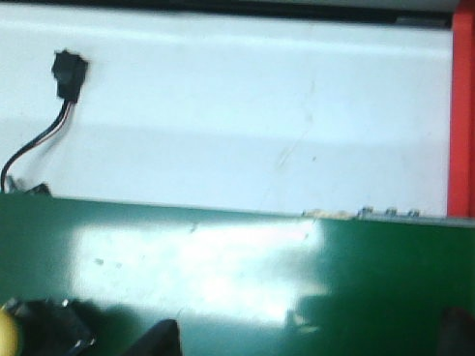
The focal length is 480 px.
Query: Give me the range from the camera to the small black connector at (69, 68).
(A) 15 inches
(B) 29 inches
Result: A
